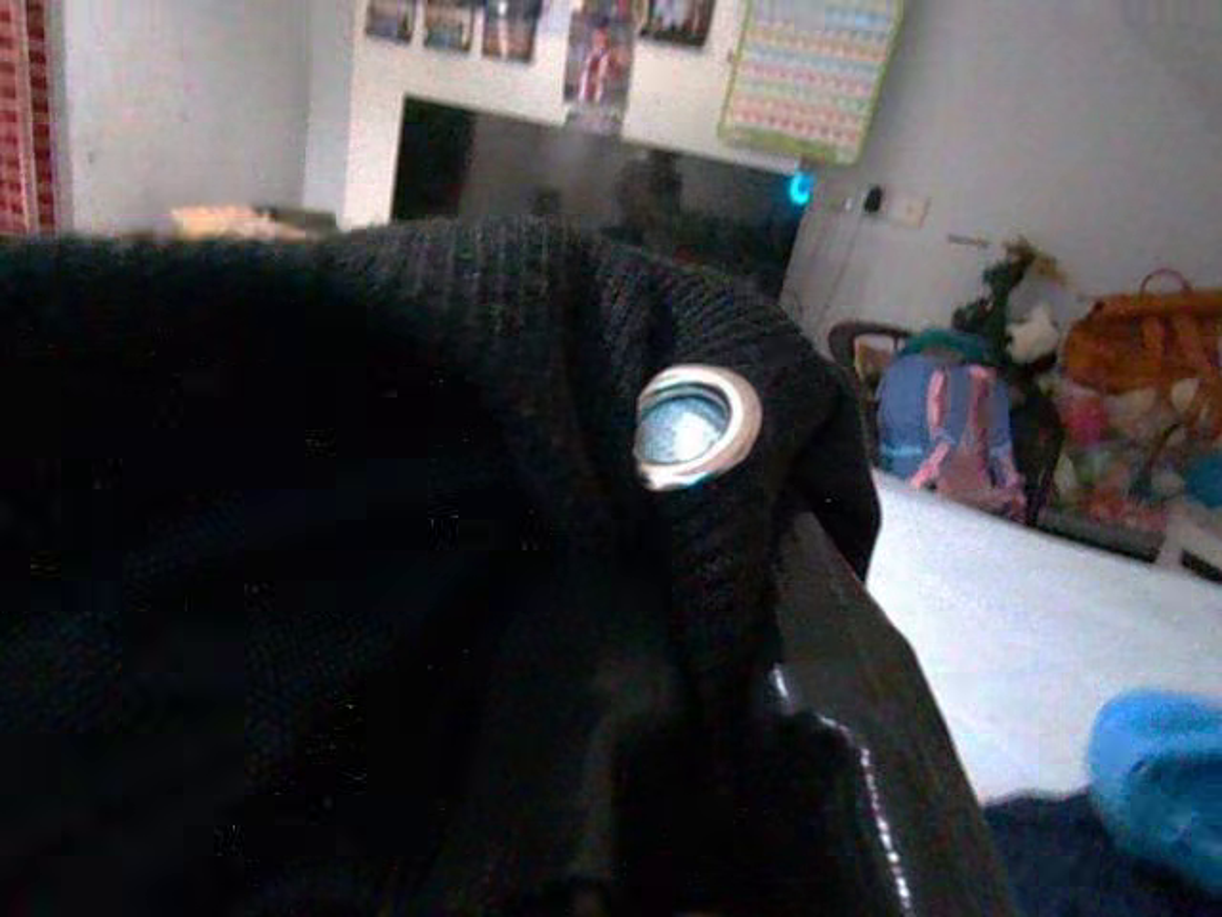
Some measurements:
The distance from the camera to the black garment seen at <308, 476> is 7.1 cm.
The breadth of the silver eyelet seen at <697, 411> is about 1.1 cm.
